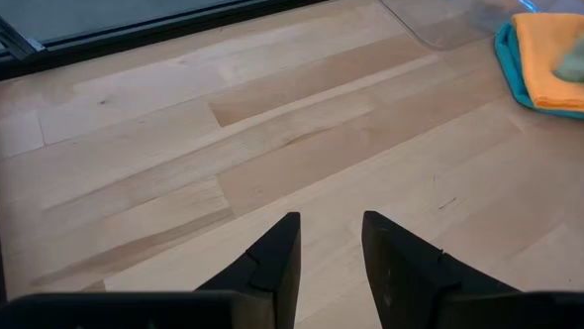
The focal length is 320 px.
checking depth order, the point at [583, 258] or the teal towel near [509, 64] nearer the camera?

Checking the point at [583, 258] against the teal towel near [509, 64], the one with less depth is the point at [583, 258].

Please give distance of the point at [539, 38] from the point at [516, 9]. No need to be exact.

The 3D distance between the point at [539, 38] and the point at [516, 9] comes to 5in.

Distance of the point at [516, 9] from the lens? No need to be exact.

From where the picture was taken, the point at [516, 9] is about 19in away.

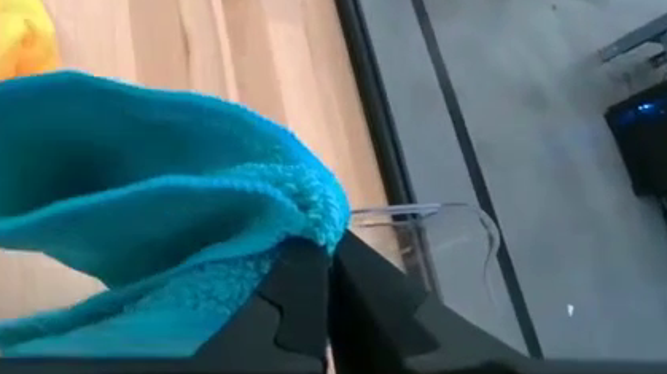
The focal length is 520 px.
checking depth order, the point at [416, 242] or the teal towel near [296, 210] nearer the camera?

Checking the point at [416, 242] against the teal towel near [296, 210], the one with less depth is the teal towel near [296, 210].

Please give distance of the point at [416, 242] from the teal towel near [296, 210]. No need to be exact.

The 3D distance between the point at [416, 242] and the teal towel near [296, 210] comes to 17in.

Distance of the point at [207, 7] from the lens? No need to be exact.

From where the picture was taken, the point at [207, 7] is about 19in away.

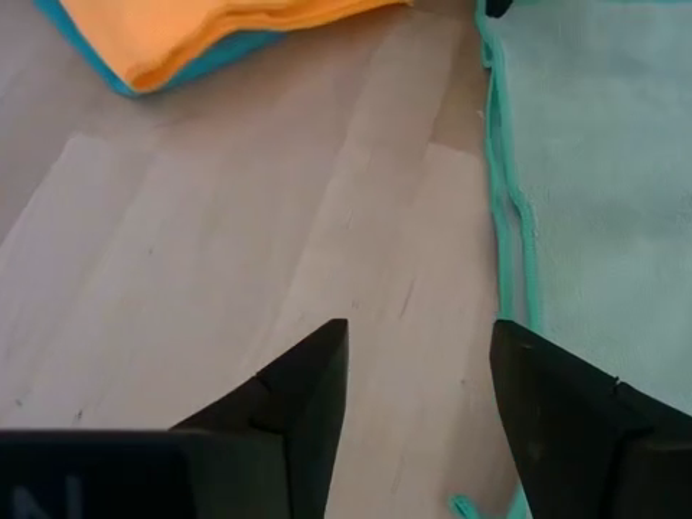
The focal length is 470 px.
checking depth order, the hem near [506, 229] or the point at [369, 77] nearer the camera?

Checking the hem near [506, 229] against the point at [369, 77], the one with less depth is the hem near [506, 229].

Please give distance of the hem near [506, 229] from the point at [10, 332]. No need to be exact.

The 3D distance between the hem near [506, 229] and the point at [10, 332] comes to 10in.

Distance of the point at [10, 332] from the lens? No need to be exact.

From where the picture was taken, the point at [10, 332] is about 9in away.

